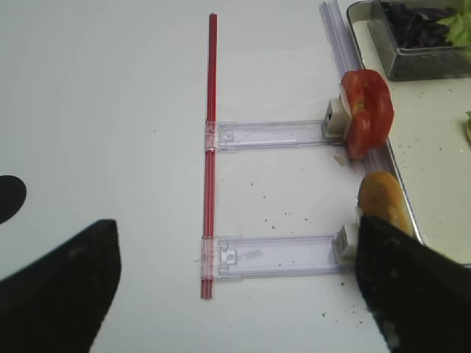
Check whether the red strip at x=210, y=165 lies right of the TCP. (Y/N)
N
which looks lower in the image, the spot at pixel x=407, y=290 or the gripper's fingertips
The spot at pixel x=407, y=290 is lower in the image.
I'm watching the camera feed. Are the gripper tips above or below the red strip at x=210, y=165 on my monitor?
The gripper tips appear below the red strip at x=210, y=165 in the frame.
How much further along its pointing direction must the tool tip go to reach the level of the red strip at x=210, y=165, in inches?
About 9.7 inches along the axis.
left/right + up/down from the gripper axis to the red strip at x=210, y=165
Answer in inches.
You'd move 1.0 inches to the left and 2.9 inches down.
